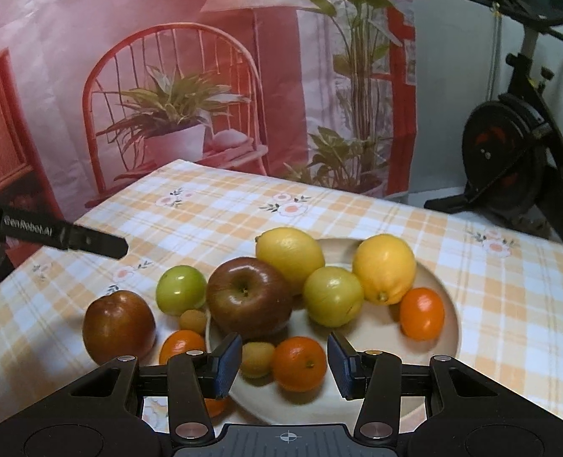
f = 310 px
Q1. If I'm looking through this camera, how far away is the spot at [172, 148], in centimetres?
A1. 66.5 cm

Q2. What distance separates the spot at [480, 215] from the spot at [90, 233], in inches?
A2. 55.5 in

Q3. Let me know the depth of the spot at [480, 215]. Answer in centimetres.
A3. 117.9 cm

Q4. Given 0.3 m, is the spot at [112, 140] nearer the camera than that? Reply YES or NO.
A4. NO

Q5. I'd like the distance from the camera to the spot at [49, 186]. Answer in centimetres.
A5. 56.5 cm

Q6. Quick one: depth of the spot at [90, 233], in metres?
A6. 0.199 m

